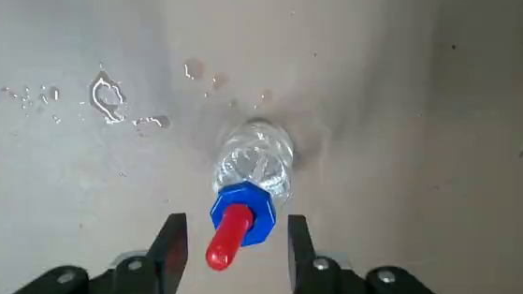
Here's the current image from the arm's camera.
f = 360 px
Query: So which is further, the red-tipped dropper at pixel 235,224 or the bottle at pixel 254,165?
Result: bottle
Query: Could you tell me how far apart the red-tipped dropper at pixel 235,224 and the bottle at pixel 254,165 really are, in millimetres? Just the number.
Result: 54
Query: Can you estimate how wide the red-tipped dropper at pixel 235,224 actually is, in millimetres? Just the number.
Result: 13
